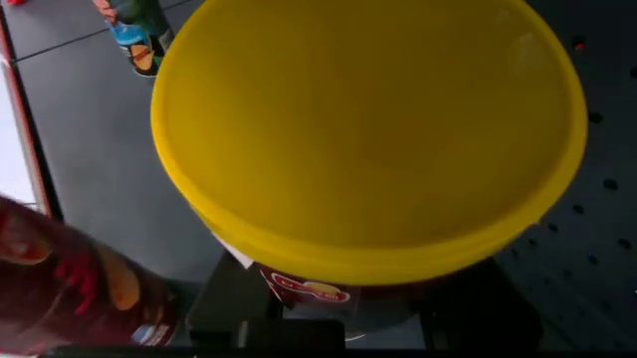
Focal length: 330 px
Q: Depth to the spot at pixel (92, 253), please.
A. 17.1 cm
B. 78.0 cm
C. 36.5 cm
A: A. 17.1 cm
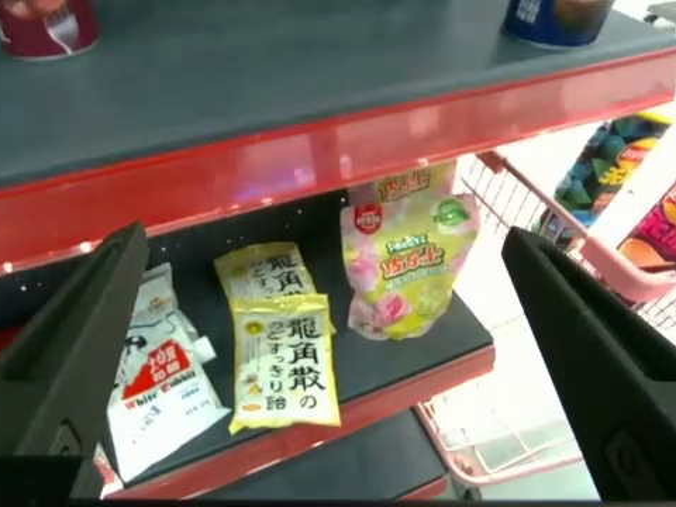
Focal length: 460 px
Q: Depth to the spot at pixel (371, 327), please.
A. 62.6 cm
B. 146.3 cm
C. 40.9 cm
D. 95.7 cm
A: A. 62.6 cm
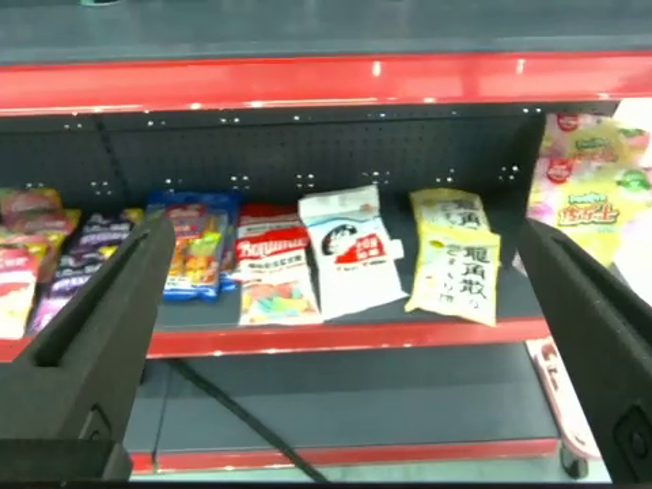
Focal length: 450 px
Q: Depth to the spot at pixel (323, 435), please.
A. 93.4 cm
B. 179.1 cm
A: A. 93.4 cm
